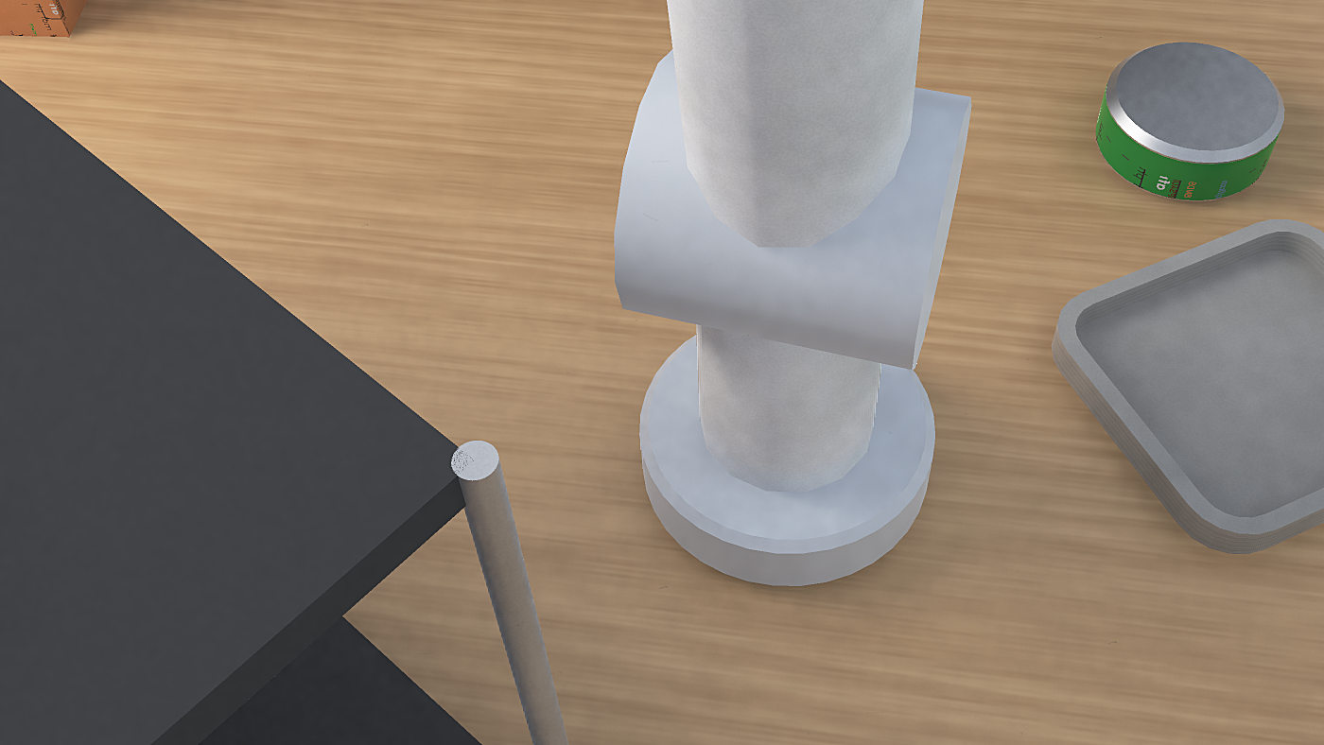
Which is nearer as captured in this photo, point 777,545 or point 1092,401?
point 777,545

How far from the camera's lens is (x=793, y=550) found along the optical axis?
579 mm

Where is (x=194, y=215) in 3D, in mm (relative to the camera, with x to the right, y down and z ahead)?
(-239, -80, 745)

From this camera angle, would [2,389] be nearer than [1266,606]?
Yes

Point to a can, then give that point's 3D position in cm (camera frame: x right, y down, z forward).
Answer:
(1189,121), at (25.5, -12.1, 70.5)

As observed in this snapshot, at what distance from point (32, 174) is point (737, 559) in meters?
0.308

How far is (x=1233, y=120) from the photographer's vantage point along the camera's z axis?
70.5 centimetres

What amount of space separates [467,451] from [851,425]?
0.258 m

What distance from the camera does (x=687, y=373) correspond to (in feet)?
2.062

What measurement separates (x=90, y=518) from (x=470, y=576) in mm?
292

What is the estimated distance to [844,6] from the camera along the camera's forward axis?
0.369 m

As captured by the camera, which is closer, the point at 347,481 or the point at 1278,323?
the point at 347,481

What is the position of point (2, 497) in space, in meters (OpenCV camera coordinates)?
(-0.151, 0.029, 0.335)

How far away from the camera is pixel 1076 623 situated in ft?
1.934

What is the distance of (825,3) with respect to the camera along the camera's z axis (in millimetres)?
366

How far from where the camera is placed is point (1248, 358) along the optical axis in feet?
2.164

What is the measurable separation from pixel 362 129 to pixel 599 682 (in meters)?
0.346

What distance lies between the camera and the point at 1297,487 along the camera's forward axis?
24.37 inches
